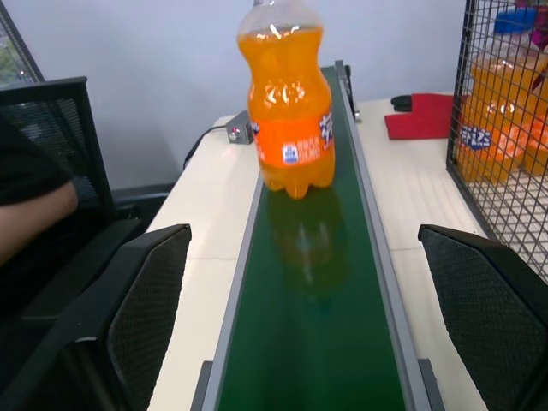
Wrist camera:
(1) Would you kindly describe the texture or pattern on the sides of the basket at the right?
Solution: The basket's sides have a grid-like mesh pattern with open gaps.
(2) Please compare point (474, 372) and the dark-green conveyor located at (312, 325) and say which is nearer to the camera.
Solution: Point (474, 372) sits closer.
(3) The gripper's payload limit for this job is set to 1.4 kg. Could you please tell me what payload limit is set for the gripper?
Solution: The gripper's payload limit is set to 1.4 kg.
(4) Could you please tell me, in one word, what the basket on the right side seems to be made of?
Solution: Metal
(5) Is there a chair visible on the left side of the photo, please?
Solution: Yes, a black chair is visible on the left side.
